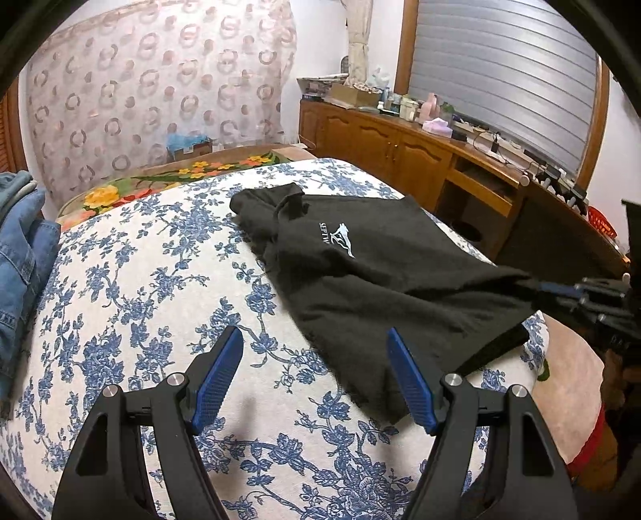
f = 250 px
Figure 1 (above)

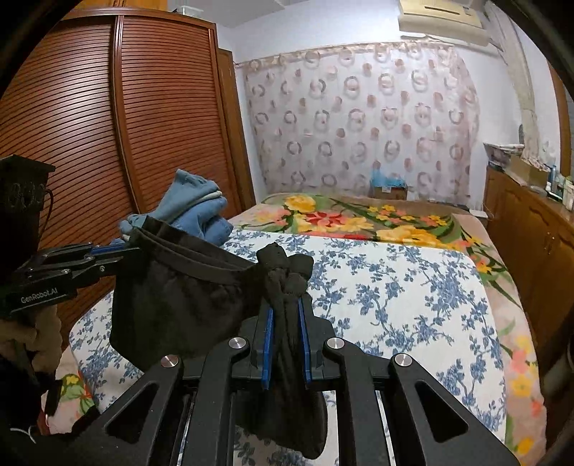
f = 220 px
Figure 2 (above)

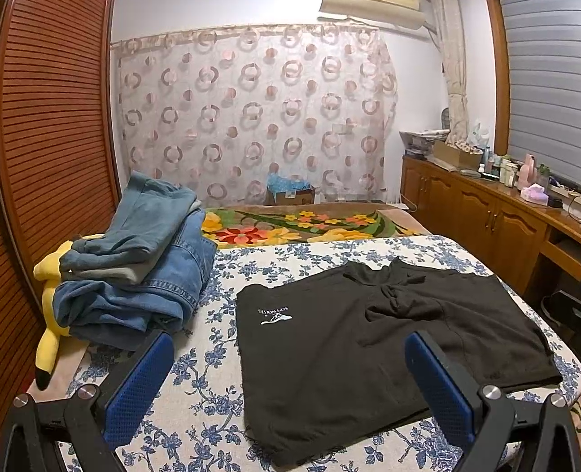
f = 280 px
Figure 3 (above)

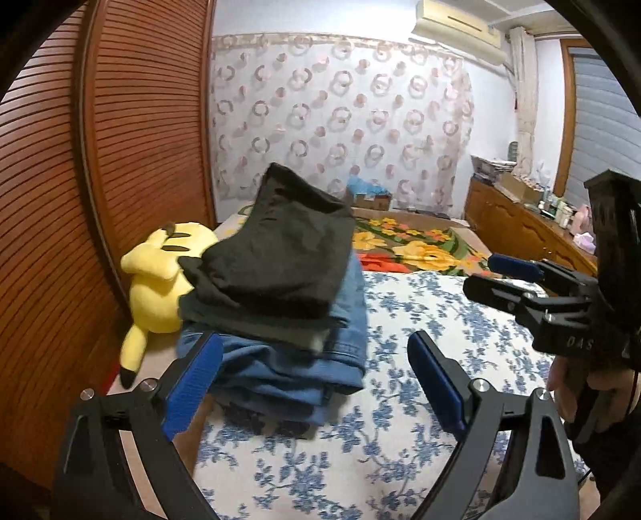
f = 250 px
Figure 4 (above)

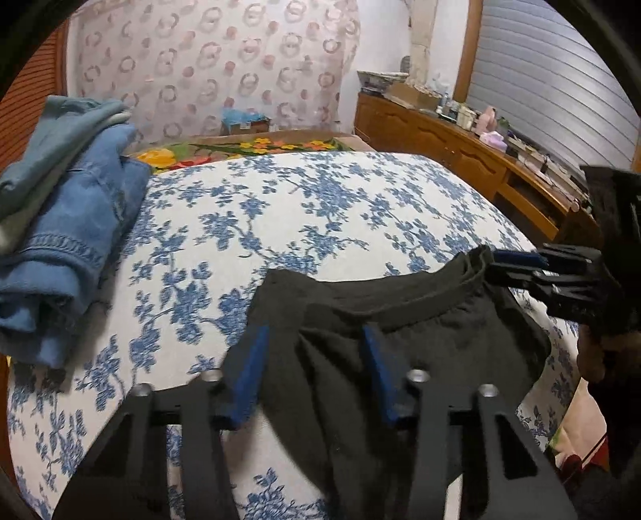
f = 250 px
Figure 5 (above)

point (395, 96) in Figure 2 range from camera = 143.9 centimeters
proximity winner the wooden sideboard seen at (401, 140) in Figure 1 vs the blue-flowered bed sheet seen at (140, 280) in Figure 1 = The blue-flowered bed sheet
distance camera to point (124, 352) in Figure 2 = 16.5 centimeters
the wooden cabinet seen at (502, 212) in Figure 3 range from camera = 120.3 centimeters
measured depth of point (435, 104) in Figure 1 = 115.4 centimeters
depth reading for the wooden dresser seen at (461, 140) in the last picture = 110.8 centimeters
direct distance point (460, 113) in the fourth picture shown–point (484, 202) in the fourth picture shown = 81.2 centimeters
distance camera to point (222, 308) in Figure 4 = 19.7 centimeters
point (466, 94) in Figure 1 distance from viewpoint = 109.3 centimeters
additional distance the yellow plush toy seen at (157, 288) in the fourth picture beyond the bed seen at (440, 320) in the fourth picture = 11.5 centimeters
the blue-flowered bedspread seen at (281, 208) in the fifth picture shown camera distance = 24.3 centimeters
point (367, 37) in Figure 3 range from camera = 179.7 centimeters
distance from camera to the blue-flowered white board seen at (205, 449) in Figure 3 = 17.7 centimeters
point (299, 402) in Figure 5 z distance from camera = 11.3 centimeters
